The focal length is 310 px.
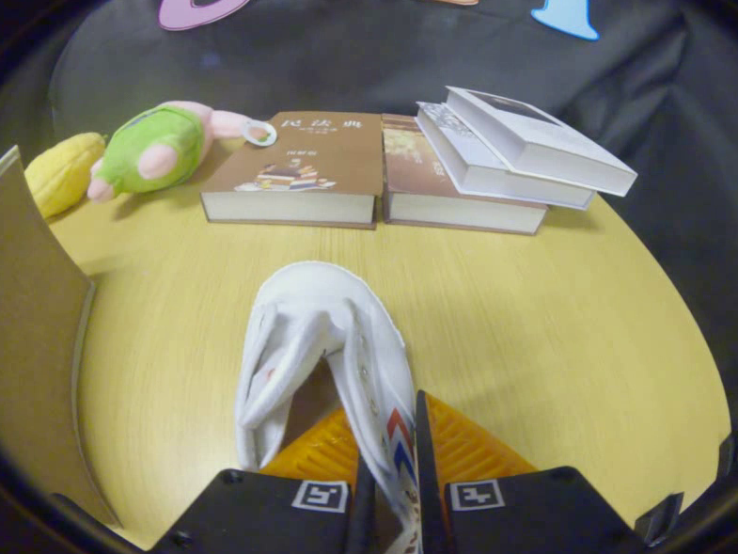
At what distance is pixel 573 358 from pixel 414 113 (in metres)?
0.660

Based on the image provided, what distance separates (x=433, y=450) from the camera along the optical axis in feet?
0.299

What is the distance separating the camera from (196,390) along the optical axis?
0.171m

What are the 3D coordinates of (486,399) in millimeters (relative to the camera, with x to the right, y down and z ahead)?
(79, 96, 185)

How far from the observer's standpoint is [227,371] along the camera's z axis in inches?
7.30

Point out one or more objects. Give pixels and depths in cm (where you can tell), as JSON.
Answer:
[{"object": "white shoe", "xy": [317, 351]}, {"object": "brown cardboard panel", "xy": [19, 330]}, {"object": "table", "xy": [545, 330], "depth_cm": 22.7}, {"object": "yellow plush toy", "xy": [64, 174]}]

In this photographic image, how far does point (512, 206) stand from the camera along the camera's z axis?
28.8cm

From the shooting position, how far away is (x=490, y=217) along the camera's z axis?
0.300 metres

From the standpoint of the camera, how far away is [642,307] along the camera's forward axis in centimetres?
24.6

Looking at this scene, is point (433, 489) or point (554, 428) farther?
point (554, 428)

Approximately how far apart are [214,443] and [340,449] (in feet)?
0.363

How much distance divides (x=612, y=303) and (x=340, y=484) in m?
0.321

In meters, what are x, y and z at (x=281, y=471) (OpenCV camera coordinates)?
(-0.032, 0.073, 0.080)

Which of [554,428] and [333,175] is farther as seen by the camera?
[333,175]

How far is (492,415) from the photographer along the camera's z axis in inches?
6.93

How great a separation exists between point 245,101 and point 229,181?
1.629 ft

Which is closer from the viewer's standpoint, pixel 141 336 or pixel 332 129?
pixel 141 336

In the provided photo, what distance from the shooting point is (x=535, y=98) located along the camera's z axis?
531 mm
